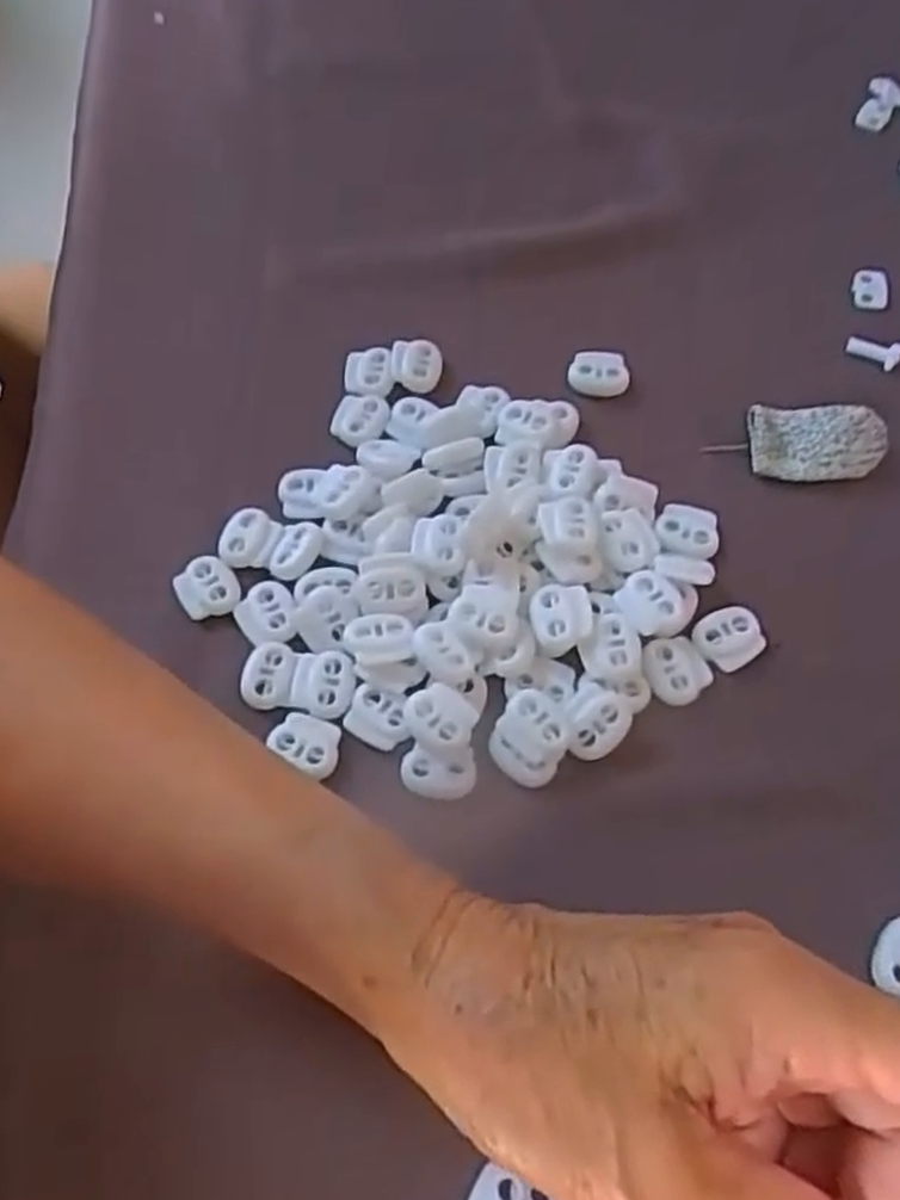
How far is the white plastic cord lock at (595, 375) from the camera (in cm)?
35.3
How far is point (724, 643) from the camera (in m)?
0.30
